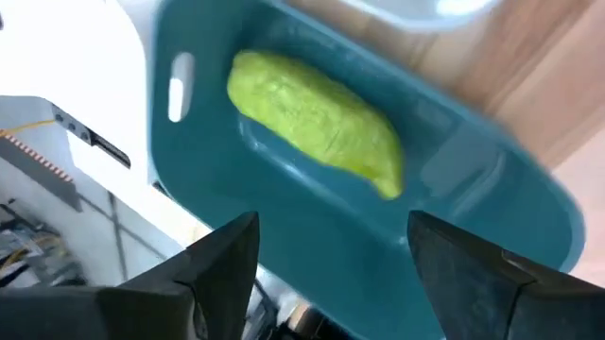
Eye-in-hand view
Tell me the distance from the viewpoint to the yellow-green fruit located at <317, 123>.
0.168m.
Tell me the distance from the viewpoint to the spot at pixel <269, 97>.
0.174m.
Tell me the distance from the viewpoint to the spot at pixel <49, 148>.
2.597m.
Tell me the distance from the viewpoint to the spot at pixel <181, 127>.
0.201m.
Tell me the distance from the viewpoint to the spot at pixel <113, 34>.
0.171m.
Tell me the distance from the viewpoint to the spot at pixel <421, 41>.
0.168m.
